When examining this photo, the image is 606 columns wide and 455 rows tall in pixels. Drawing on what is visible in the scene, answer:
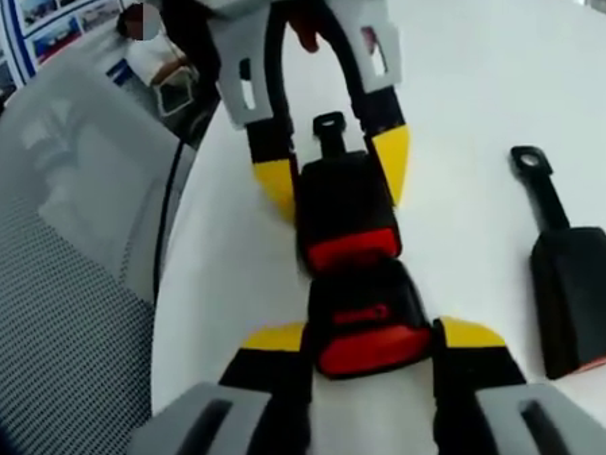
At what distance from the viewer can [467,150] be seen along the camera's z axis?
0.575ft

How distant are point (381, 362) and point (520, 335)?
0.07 meters

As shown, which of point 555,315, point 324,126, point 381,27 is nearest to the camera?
point 555,315

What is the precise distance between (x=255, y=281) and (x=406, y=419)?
0.11 metres

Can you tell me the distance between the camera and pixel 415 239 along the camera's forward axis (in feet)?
0.50

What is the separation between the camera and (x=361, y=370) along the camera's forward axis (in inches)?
4.24

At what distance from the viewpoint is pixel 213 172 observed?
0.25 m

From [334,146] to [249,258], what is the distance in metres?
0.10

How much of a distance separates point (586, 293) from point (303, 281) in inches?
5.71

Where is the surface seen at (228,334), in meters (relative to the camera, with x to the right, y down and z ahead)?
(-0.045, 0.062, 0.154)

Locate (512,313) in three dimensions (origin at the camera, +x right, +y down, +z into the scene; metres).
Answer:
(0.099, 0.047, 0.108)

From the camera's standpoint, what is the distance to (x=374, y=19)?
0.11 meters

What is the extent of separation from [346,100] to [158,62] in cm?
173.3

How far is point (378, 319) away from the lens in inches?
4.22

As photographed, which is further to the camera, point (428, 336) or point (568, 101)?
point (568, 101)

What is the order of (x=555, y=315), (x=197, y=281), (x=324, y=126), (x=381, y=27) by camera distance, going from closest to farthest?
(x=555, y=315)
(x=381, y=27)
(x=197, y=281)
(x=324, y=126)

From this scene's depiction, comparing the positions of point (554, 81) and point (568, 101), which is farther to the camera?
point (554, 81)

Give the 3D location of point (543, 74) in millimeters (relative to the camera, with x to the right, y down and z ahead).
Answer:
(267, -173, 202)

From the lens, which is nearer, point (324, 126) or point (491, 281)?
point (491, 281)

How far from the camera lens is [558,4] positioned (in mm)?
385

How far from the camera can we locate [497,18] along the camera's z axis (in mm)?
338

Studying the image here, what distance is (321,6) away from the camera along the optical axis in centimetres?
10.9

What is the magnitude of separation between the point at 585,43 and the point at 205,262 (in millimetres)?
644
